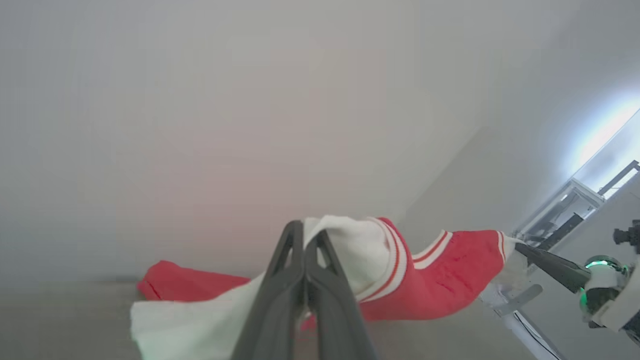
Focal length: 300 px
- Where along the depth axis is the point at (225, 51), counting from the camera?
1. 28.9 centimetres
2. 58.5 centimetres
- 1. 28.9 centimetres
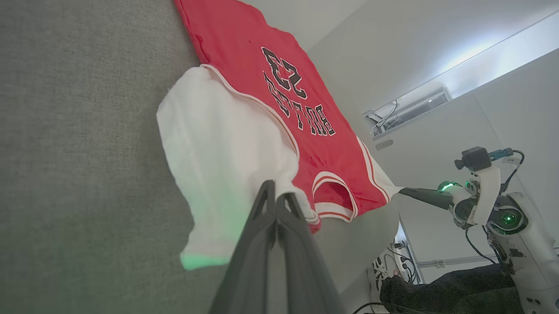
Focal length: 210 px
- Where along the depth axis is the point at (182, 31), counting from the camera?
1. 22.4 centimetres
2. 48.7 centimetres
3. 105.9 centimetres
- 1. 22.4 centimetres
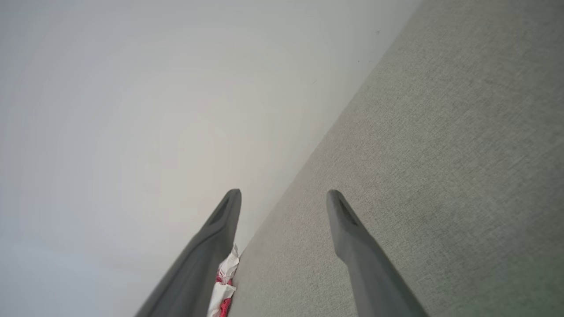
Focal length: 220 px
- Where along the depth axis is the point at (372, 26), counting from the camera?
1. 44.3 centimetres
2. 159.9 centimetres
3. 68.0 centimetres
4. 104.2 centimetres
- 1. 44.3 centimetres
